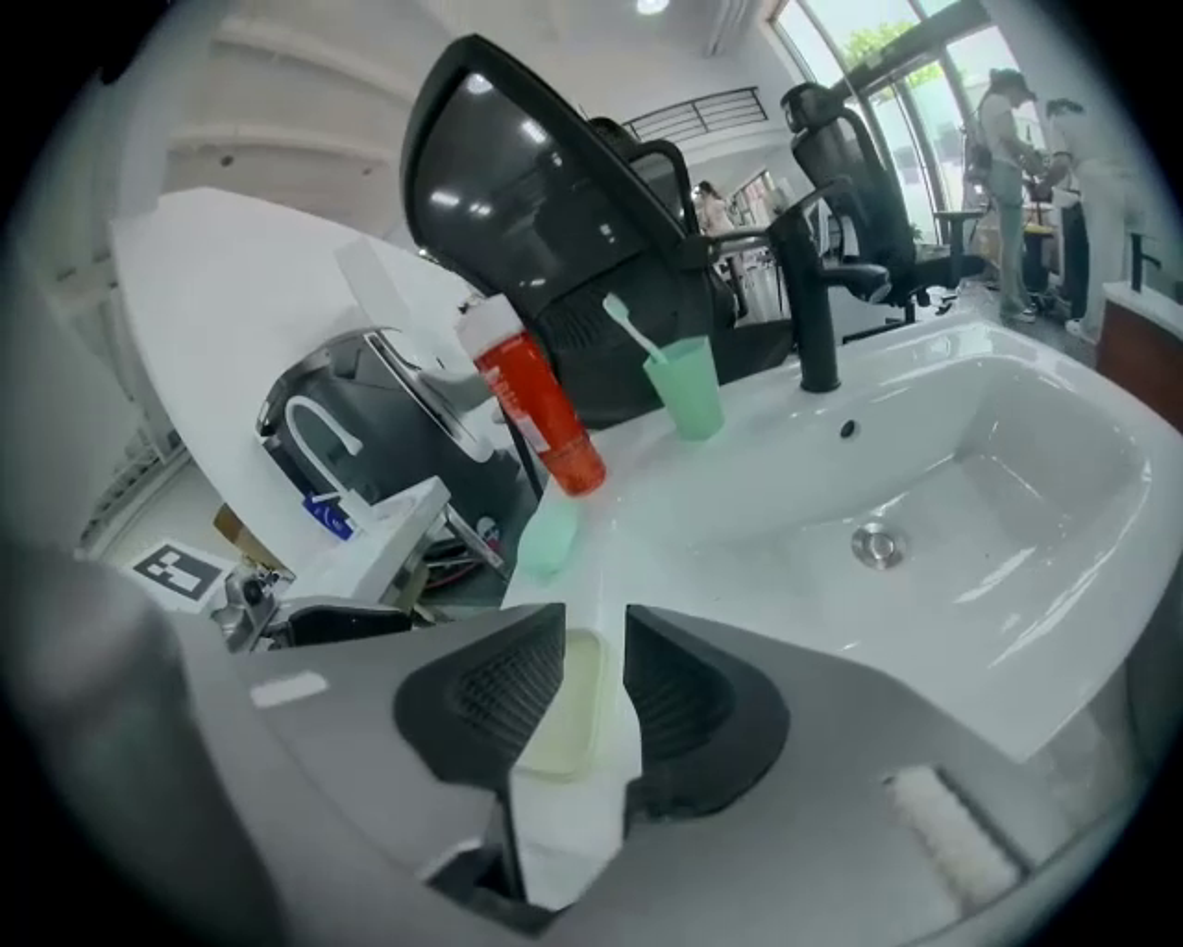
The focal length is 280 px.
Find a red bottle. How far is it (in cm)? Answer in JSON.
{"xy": [490, 330], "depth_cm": 21.0}
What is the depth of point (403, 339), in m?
1.034
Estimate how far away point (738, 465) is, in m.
0.251
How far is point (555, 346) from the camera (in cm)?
59.4
